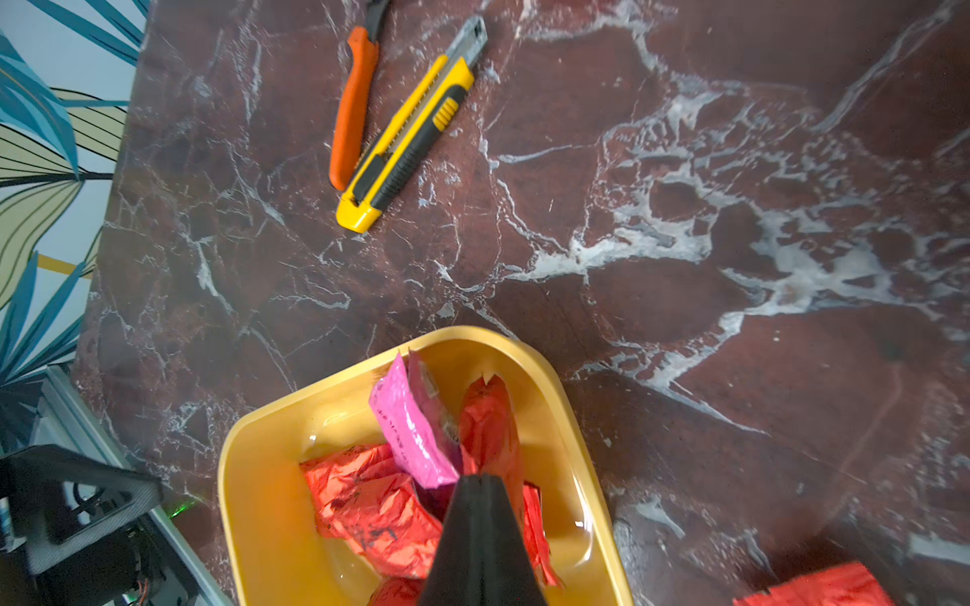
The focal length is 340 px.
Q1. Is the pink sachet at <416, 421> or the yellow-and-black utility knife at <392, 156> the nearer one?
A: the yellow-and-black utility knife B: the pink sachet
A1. B

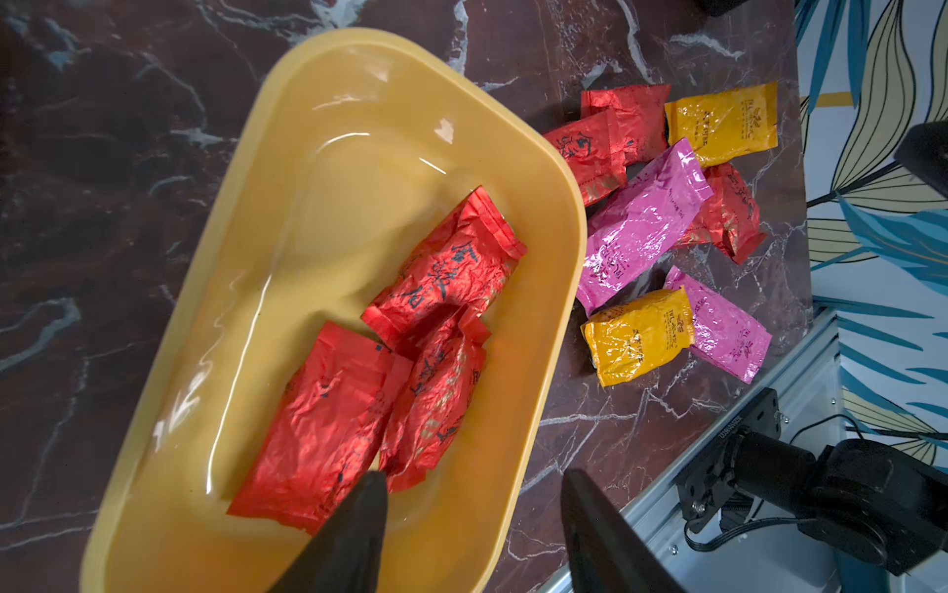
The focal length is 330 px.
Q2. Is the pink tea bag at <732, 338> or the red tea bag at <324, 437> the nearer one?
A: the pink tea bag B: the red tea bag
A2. B

